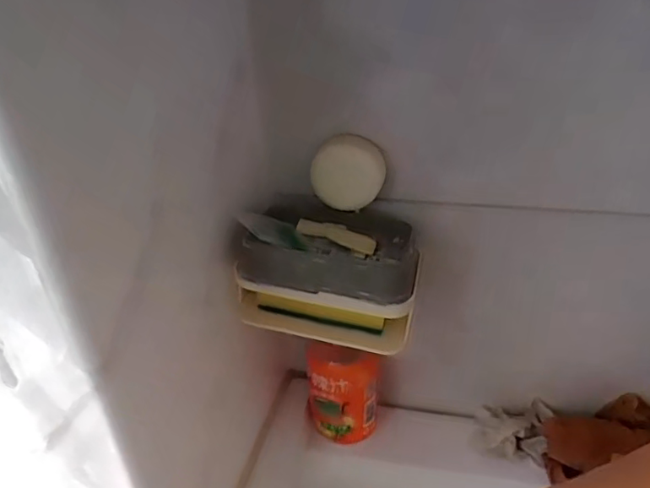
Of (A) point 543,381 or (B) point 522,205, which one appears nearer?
(B) point 522,205

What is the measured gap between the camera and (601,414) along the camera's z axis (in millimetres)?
482

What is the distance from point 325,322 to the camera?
1.392 ft

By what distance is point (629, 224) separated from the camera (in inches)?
16.05

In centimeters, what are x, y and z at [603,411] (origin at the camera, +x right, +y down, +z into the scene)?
(24.0, 14.4, 48.1)

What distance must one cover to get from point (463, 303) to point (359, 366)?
0.11 meters

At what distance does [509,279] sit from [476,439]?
14.9 cm

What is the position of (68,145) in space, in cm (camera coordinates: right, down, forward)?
(-20.7, -7.9, 45.0)

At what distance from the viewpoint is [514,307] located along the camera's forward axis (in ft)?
1.60

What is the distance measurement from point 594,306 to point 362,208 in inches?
8.51

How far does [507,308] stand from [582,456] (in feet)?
0.42

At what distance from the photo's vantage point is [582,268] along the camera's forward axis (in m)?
0.45

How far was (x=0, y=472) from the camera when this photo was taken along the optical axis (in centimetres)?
47.2

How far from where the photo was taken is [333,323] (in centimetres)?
42.3

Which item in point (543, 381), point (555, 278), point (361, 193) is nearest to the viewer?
point (361, 193)

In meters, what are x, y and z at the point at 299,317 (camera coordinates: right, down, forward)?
(-0.020, 0.056, 0.429)

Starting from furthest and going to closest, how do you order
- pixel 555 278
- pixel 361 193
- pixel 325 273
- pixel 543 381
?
pixel 543 381, pixel 555 278, pixel 361 193, pixel 325 273

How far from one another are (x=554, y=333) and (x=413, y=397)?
0.15 meters

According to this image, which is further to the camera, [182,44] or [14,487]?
[14,487]

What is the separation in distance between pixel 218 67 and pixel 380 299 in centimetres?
20.2

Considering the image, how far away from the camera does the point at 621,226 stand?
0.41 metres

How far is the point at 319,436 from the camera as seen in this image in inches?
20.55

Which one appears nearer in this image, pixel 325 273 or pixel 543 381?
pixel 325 273
